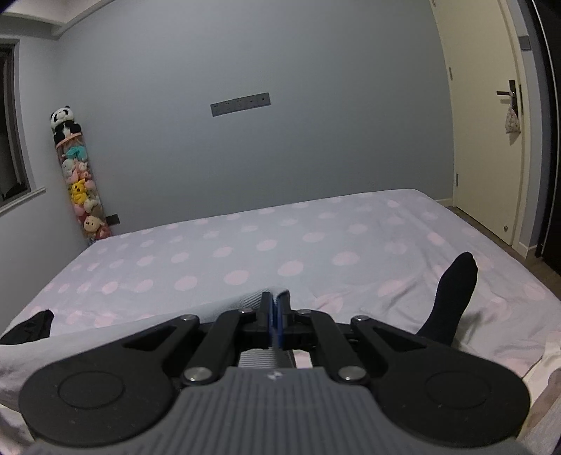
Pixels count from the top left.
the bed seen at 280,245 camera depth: 0.82 m.
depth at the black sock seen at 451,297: 0.36 m.
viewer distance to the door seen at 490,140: 1.24 m.
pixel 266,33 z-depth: 1.35 m.
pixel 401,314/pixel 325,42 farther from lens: Pixel 325,42.
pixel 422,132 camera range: 1.62 m.
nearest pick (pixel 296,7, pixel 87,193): Pixel 296,7.
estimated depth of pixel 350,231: 0.82 m.
